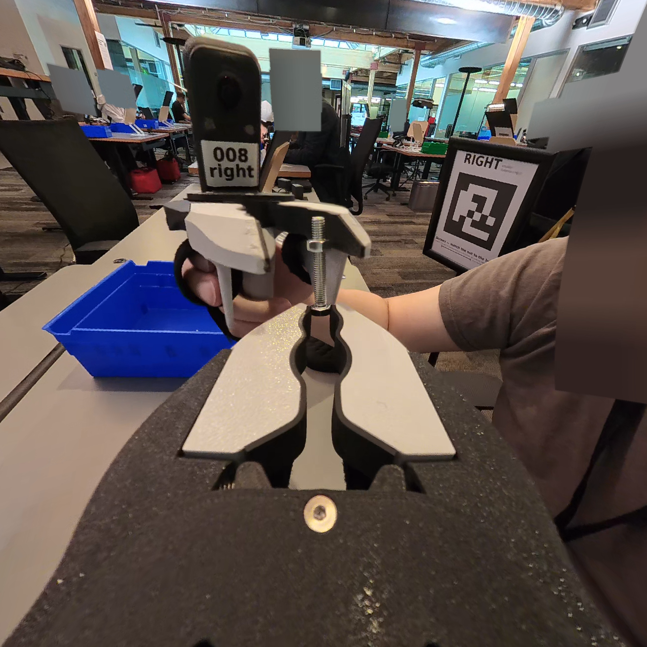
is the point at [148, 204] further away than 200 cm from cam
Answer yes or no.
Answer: Yes.
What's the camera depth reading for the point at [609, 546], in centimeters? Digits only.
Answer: 24.5
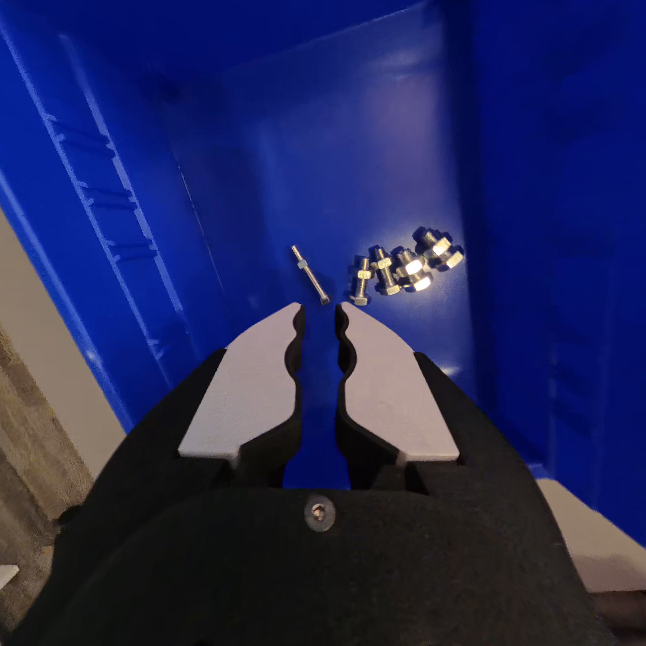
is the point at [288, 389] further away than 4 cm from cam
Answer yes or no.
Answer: Yes.
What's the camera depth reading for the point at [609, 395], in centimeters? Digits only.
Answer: 12.2
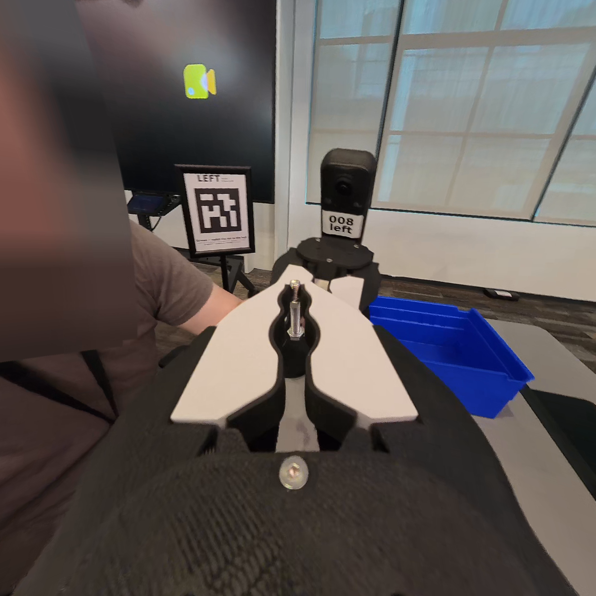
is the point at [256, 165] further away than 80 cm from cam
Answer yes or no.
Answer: Yes.
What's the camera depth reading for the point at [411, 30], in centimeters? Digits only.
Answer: 209.7
